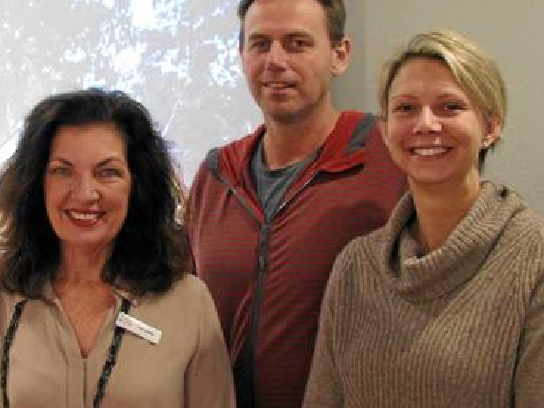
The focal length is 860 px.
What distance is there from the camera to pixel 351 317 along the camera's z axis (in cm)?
141

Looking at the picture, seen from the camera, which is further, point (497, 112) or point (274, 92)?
point (274, 92)

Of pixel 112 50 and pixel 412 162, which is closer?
pixel 412 162

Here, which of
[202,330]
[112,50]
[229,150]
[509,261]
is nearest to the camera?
[509,261]

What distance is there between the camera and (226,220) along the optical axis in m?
1.75

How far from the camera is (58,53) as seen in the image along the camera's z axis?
8.28ft

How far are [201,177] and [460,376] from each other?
0.79 m

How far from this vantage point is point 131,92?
245cm

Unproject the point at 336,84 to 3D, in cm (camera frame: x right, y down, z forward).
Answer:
(17, -31, 223)

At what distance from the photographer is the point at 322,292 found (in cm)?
164

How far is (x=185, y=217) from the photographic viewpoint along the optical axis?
184 cm

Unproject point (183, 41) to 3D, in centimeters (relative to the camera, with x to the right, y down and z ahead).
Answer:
(-25, -45, 237)

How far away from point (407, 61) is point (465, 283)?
0.36 m

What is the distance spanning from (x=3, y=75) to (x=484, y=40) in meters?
1.42

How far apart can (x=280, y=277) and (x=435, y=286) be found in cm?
41

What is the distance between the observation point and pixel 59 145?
1504mm

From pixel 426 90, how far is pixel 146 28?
4.14ft

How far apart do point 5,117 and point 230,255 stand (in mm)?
1214

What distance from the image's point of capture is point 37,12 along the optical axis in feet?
8.31

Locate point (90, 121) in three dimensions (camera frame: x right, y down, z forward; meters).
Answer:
(-0.33, -0.15, 1.52)

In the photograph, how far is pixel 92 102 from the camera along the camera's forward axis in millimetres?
1535

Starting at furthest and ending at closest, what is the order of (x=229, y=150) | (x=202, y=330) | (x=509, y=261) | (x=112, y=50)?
(x=112, y=50), (x=229, y=150), (x=202, y=330), (x=509, y=261)

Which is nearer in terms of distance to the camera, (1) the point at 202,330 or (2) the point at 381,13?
(1) the point at 202,330
